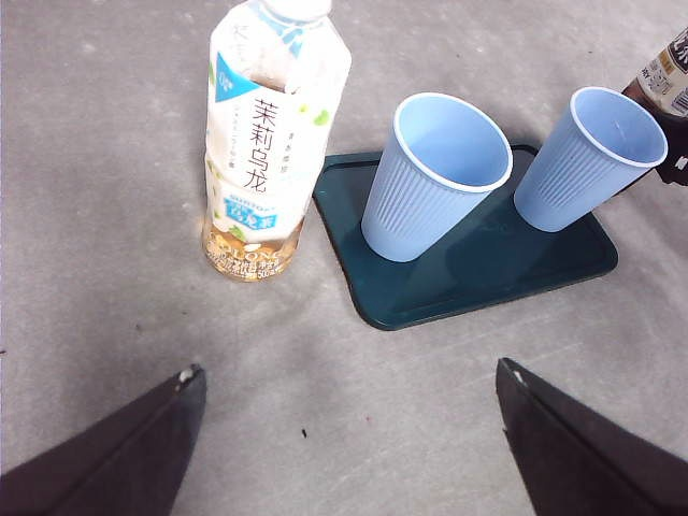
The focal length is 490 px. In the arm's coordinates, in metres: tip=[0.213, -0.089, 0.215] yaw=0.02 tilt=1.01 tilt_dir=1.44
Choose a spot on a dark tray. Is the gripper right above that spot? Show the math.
Dark tray: at (492, 260)
Going straight down, the gripper lands at: (271, 514)
Gap right in the image ≈ 0.172 m
Gap up in the image ≈ 0.205 m
Image right, in the arm's axes = (cos(yaw), sin(yaw)) = (cos(0.02), sin(0.02)) = (1.000, 0.020)
Image up, in the arm's axes = (-sin(yaw), cos(yaw)) = (-0.020, 1.000)
Move = gap right · image right + gap up · image up = 0.172 · (1.000, 0.020) + 0.205 · (-0.020, 1.000) = (0.168, 0.208) m
New position = tip + move = (0.213, -0.089) + (0.168, 0.208) = (0.381, 0.119) m
Length of the move = √(0.168² + 0.208²) = 0.267 m
Lined up (within 0.02 m)? 0.267 ≥ 0.02, so no
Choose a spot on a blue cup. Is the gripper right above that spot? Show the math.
Blue cup: at (600, 167)
Going straight down, the gripper lands at: (271, 514)
Gap right in the image ≈ 0.221 m
Gap up in the image ≈ 0.235 m
Image right, in the arm's axes = (cos(yaw), sin(yaw)) = (cos(0.02), sin(0.02)) = (1.000, 0.020)
Image up, in the arm's axes = (-sin(yaw), cos(yaw)) = (-0.020, 1.000)
Move = gap right · image right + gap up · image up = 0.221 · (1.000, 0.020) + 0.235 · (-0.020, 1.000) = (0.216, 0.239) m
New position = tip + move = (0.213, -0.089) + (0.216, 0.239) = (0.429, 0.150) m
Length of the move = √(0.216² + 0.239²) = 0.322 m
Lined up (within 0.02 m)? 0.322 ≥ 0.02, so no
